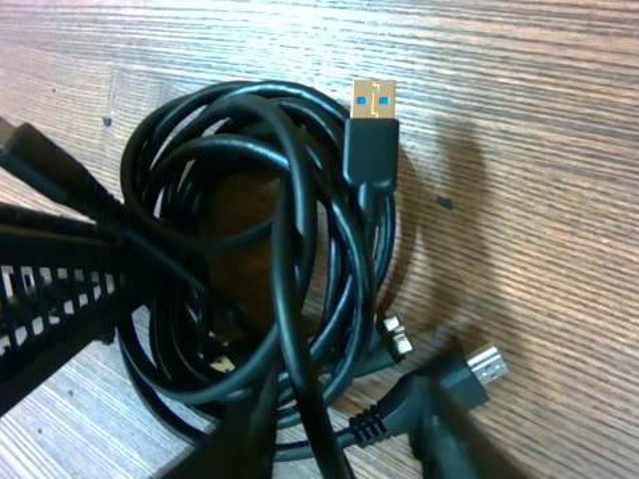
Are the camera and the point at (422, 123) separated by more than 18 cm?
No.

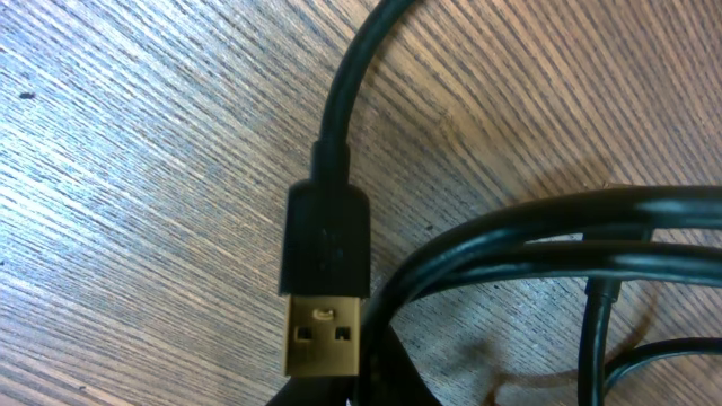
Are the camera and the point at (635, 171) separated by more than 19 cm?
No.

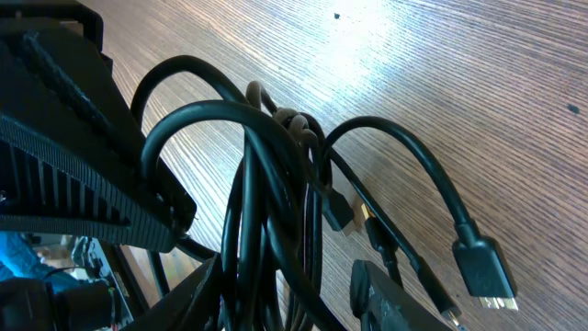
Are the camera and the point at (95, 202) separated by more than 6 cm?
Yes.

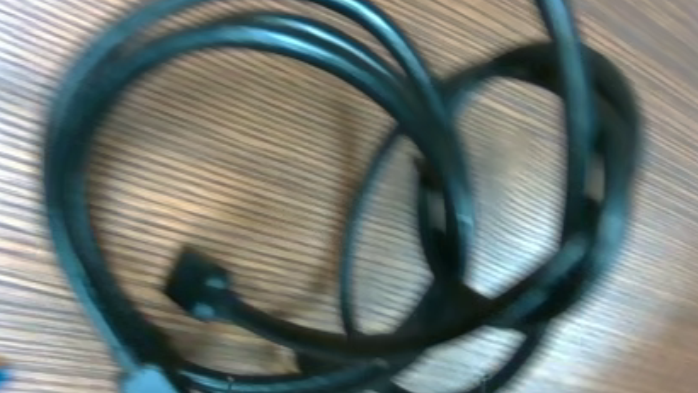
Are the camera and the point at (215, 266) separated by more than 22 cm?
No.

